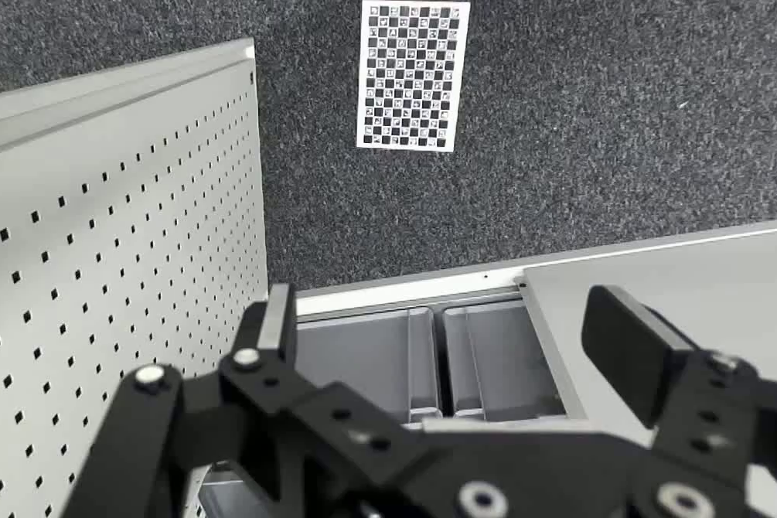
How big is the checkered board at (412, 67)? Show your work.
Real size ~ 30.1 cm
Edge pixels: (409, 149), (416, 0)
Size in the image = sqrt((416 - 409)**2 + (149 - 0)**2) = 149 px
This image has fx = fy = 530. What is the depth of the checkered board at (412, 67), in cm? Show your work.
Distance from the camera = focal length * real size / size in the image = 530 * 30.1 / 149 = 107.1 cm
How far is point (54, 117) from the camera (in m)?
0.490
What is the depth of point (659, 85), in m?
1.066
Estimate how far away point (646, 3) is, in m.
1.011
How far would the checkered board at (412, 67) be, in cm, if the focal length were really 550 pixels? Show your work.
Distance from the camera = focal length * real size / size in the image = 550 * 30.1 / 149 = 111.1 cm
